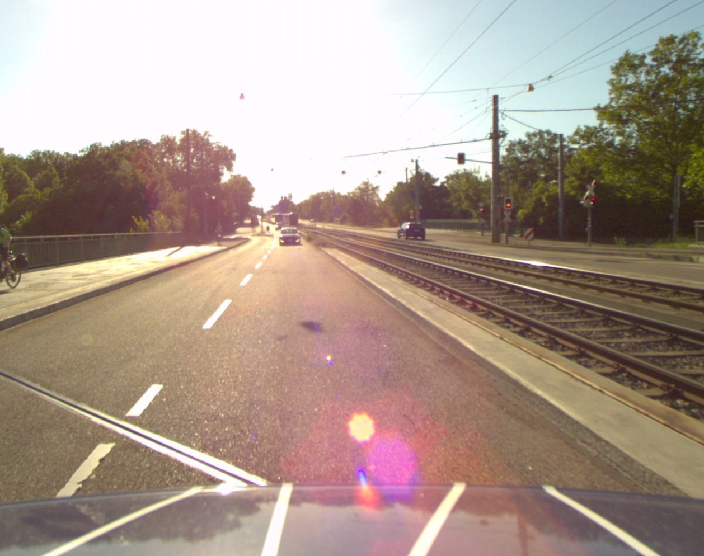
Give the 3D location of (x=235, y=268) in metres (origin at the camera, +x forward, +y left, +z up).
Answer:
(20.33, 4.87, 0.40)

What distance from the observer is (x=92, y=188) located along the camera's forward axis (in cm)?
4329

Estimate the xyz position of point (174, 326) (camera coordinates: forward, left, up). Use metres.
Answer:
(8.51, 3.10, -0.83)

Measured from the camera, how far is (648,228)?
39.5 m

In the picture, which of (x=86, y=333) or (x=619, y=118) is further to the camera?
(x=619, y=118)

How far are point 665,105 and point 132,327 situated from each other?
39590 mm

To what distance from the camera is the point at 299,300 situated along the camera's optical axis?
37.4 feet

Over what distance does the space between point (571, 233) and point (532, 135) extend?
41937 millimetres

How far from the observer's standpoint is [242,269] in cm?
1951

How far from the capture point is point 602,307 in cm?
978

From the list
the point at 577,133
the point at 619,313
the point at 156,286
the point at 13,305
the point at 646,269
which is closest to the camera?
the point at 619,313

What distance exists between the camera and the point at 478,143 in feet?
123

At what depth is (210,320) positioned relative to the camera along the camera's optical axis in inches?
359

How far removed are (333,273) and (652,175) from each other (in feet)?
119

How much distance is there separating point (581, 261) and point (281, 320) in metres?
19.7

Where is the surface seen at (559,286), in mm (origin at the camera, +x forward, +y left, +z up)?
(14387, -5336, -150)

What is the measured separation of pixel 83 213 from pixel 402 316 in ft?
159

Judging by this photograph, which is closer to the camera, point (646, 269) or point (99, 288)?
point (99, 288)

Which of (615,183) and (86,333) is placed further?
(615,183)

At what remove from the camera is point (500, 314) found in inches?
396

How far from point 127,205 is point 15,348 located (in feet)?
135

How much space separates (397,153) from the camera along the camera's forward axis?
4021 centimetres

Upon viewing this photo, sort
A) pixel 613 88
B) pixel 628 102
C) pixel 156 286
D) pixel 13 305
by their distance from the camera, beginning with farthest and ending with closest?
pixel 613 88
pixel 628 102
pixel 156 286
pixel 13 305
